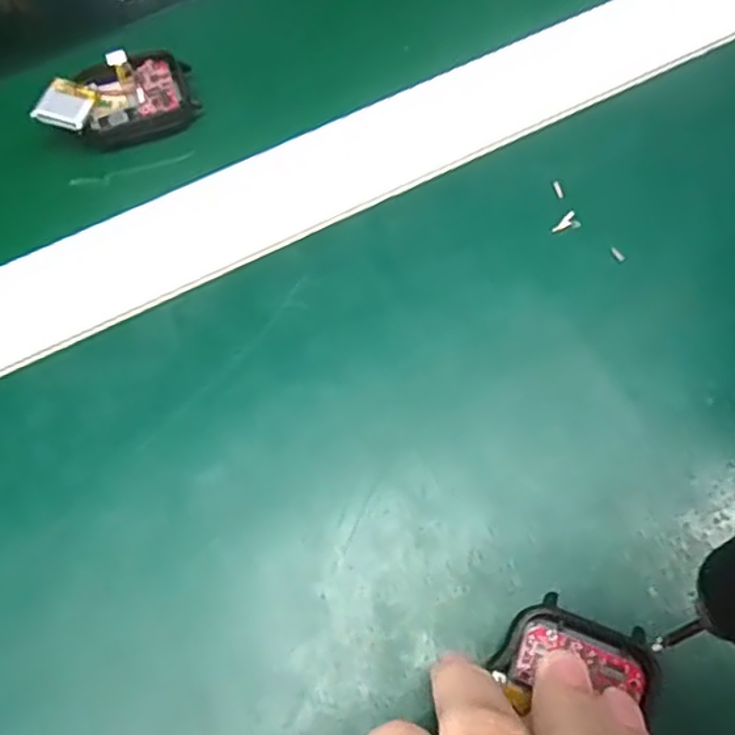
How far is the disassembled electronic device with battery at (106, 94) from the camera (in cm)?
28.6
